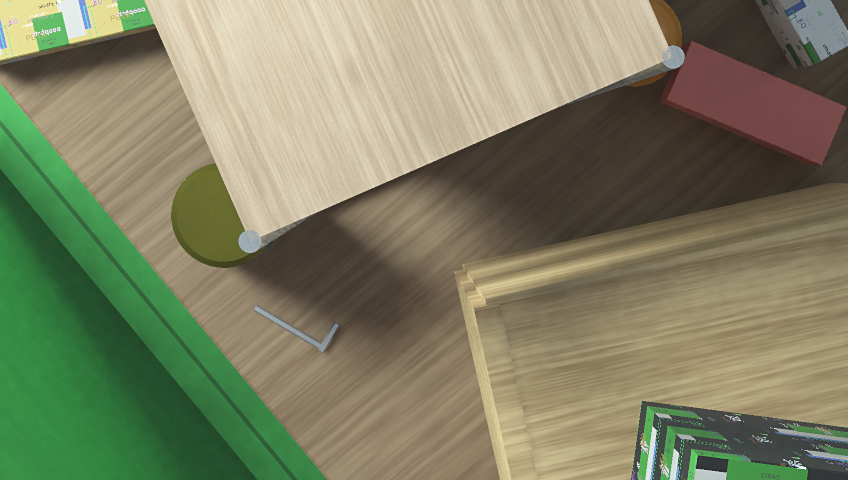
1. Distance of the hex key at (299, 332) relative to the block at (753, 104), in m? Number only.
0.34
2. Find the depth of the hex key at (299, 332). Answer in m. Number only.
1.68
3. I need to know which is nearer the camera, the surface at (333, 117) or the block at (753, 104).
surface at (333, 117)
4. What's the straight distance from the surface at (780, 63) over to the surface at (777, 2), in m? Number only.
0.09
5. How far is the surface at (780, 63) from me, looking through this camera, in m? Number only.
1.68
